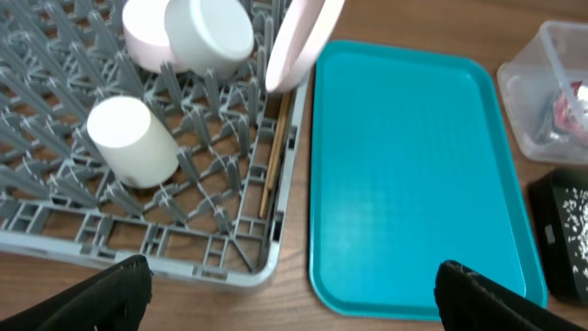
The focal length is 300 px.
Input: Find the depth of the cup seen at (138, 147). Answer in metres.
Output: Around 0.284 m
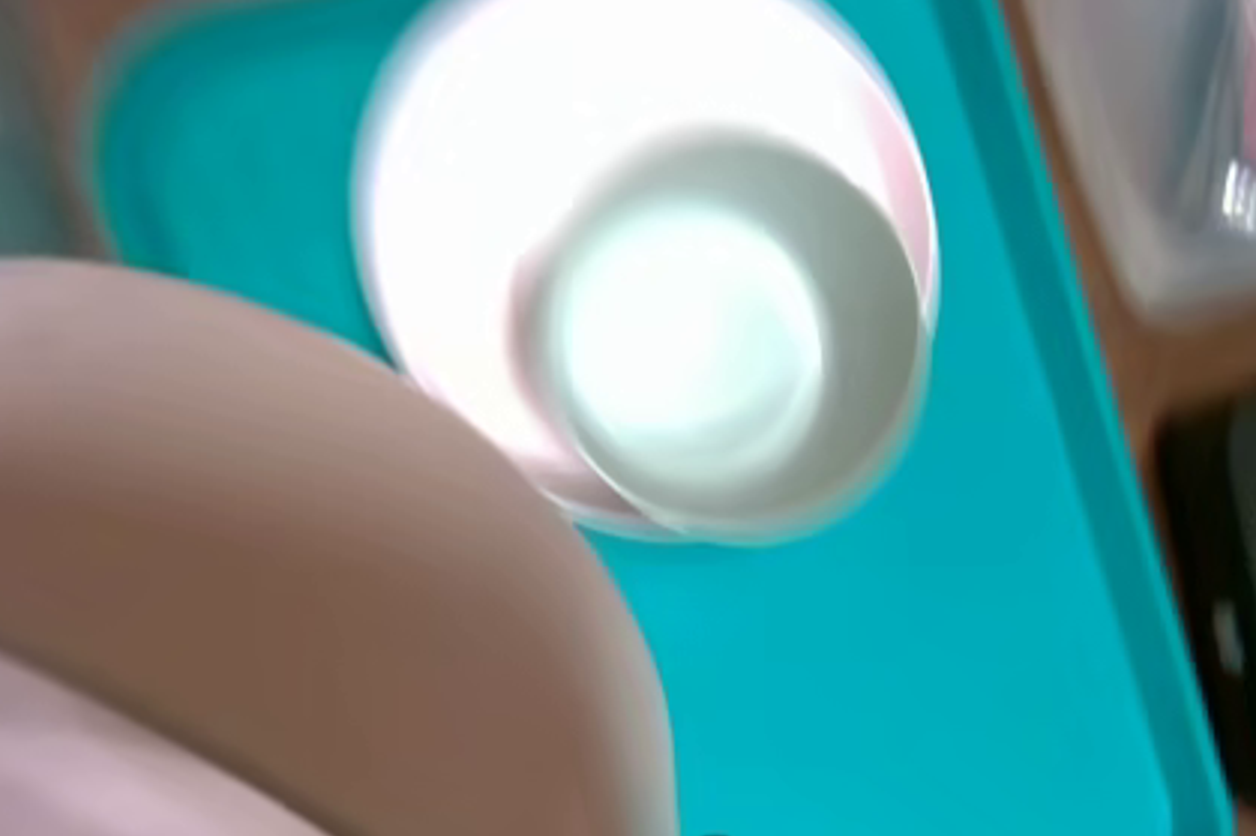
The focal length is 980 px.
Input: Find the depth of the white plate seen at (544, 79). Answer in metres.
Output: Around 0.311 m
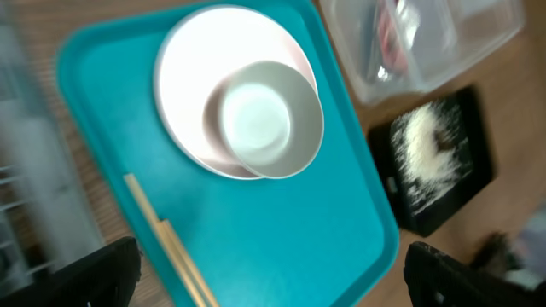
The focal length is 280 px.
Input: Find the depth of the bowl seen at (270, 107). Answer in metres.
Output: Around 0.327 m
